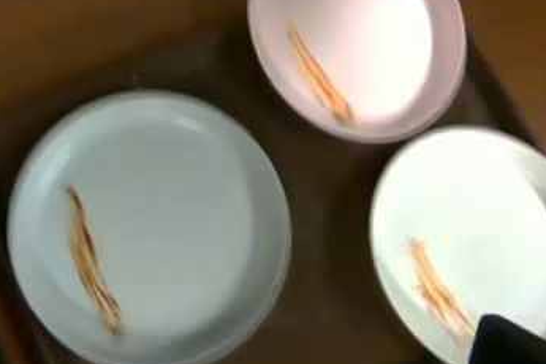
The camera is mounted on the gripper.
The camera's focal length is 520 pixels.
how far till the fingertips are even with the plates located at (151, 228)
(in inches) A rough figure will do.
9 in
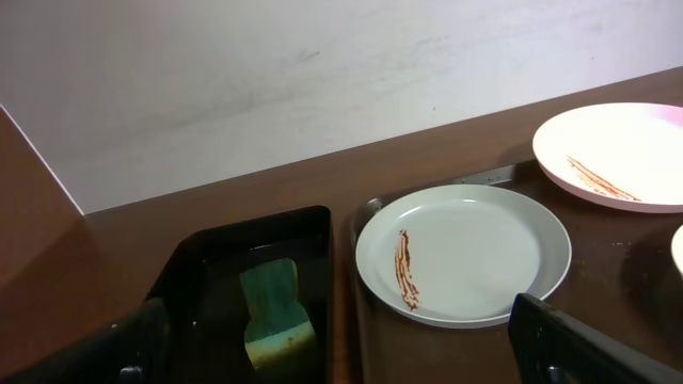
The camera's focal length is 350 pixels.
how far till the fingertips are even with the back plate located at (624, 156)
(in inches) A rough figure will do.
11 in
